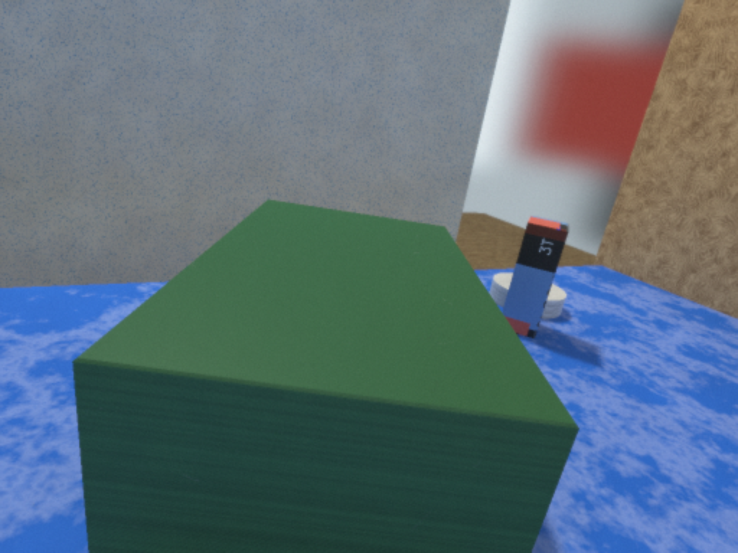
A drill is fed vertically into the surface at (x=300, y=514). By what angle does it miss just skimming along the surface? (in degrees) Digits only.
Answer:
0
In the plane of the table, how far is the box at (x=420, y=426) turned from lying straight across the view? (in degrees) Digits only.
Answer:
90
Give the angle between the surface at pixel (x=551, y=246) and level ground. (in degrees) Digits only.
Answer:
90
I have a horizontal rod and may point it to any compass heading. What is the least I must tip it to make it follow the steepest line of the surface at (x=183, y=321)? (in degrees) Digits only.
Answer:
0
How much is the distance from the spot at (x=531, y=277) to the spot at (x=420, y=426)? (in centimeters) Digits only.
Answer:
26.5
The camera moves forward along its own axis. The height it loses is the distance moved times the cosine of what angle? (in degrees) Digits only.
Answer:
70
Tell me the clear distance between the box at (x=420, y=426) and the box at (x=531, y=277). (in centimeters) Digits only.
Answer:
6.3
